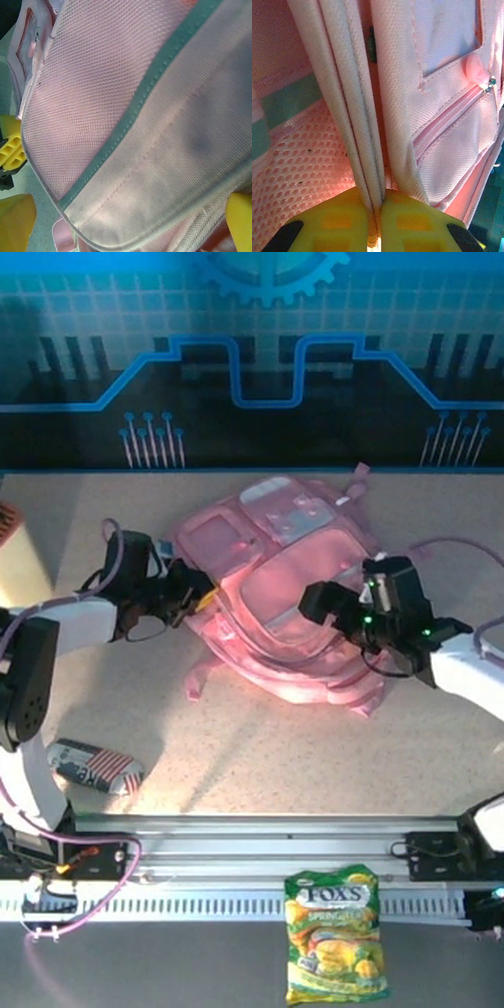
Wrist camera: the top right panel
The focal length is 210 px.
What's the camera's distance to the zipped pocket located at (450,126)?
The zipped pocket located at (450,126) sits about 5.0 inches away.

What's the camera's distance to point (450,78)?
Point (450,78) sits about 4.9 inches away.

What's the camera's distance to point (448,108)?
Point (448,108) sits about 4.9 inches away.

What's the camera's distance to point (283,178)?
Point (283,178) sits about 3.0 inches away.

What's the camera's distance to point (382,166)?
Point (382,166) sits about 3.0 inches away.

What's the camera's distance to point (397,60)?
Point (397,60) sits about 2.8 inches away.

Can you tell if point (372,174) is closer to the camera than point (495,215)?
Yes.

